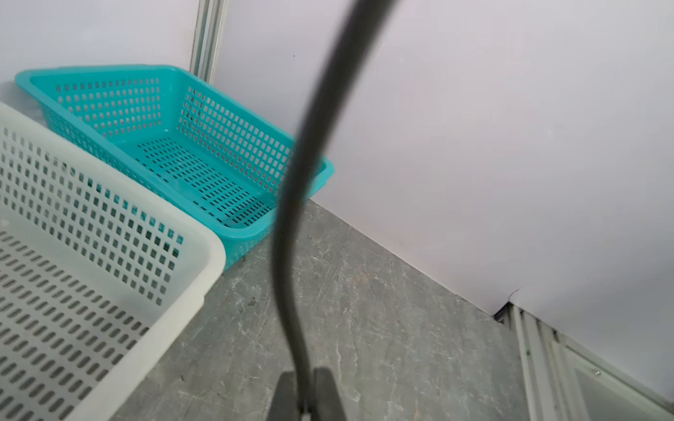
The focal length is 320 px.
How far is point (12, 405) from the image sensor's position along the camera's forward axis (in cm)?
20.8

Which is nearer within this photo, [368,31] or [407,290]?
[368,31]

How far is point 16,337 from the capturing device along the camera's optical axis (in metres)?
0.236

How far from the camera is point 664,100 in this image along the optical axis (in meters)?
0.462

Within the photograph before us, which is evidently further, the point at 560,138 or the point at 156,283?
the point at 560,138

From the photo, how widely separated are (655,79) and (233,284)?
1.904ft

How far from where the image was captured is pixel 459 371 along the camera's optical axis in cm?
44.1

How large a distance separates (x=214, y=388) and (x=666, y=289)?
0.648 meters

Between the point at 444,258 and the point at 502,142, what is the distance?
0.216m

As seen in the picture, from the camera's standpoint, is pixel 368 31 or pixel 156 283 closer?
pixel 368 31

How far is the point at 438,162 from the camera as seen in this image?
1.881 feet

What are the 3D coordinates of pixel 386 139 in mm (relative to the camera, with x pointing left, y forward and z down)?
(-84, 586, -118)

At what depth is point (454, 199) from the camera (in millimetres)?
587

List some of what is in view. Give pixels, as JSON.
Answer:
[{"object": "black cable", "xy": [293, 232]}]

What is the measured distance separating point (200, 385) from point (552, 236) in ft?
1.814

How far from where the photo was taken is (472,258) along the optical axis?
61.7 centimetres

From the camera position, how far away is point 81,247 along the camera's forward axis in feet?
0.979

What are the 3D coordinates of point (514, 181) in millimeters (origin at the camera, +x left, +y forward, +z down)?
(-275, 550, -43)
